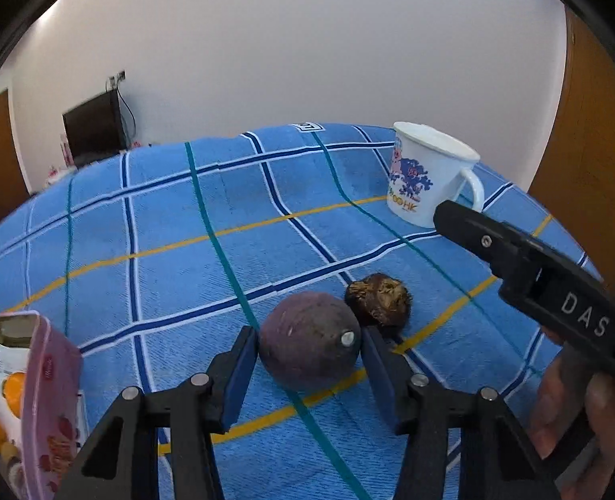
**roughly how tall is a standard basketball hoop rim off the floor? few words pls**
About 10 feet (3.05 m)

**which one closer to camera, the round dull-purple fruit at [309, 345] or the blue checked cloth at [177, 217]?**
The round dull-purple fruit is the nearer one.

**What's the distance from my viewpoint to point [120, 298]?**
Depth: 14.3 cm.

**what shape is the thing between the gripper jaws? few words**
Roughly round, like a ball

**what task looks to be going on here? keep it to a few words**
Gripping an item over a table

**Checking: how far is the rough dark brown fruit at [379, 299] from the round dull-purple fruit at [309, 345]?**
About 6.2 cm.

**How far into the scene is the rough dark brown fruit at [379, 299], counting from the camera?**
I'd estimate 14.1 cm.

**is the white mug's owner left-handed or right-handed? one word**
Unknown

